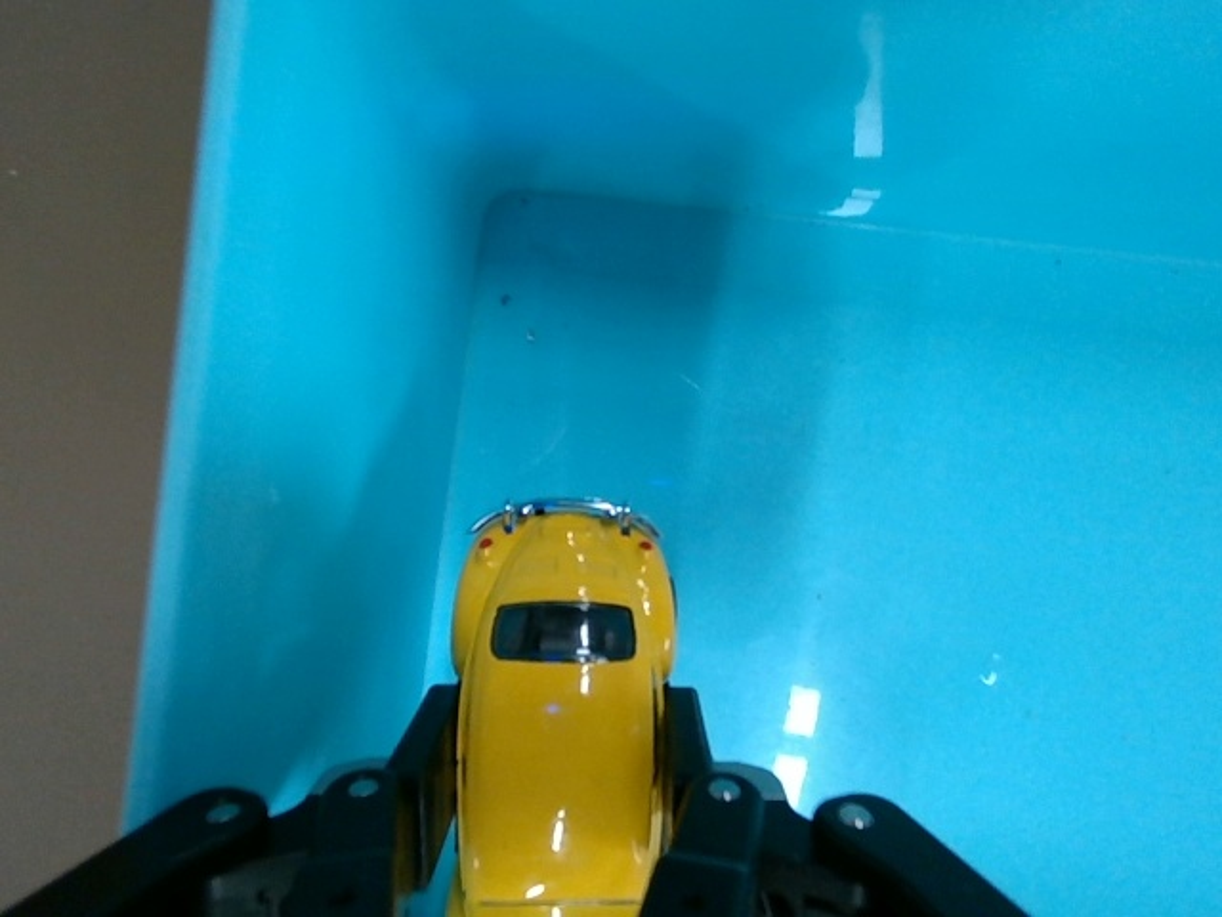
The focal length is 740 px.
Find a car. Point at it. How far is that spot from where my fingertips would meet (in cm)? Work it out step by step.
Where the fingertips would meet: pixel (566, 730), depth: about 16.4 cm
Car: pixel (562, 640), depth: about 13.3 cm
Ahead = object depth - fingertip depth = 13.3 - 16.4 = -3.1 cm
Right of the fingertips: about 0.1 cm
Down from the fingertips: about -2.7 cm
Distance = sqrt(ahead^2 + right^2 + down^2) = sqrt((-3.1)^2 + 0.1^2 + (-2.7)^2) = 4.1 cm
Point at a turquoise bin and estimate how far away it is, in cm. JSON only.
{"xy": [837, 285], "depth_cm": 19.6}
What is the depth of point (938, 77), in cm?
13.4
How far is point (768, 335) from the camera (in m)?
0.20
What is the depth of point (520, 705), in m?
0.13
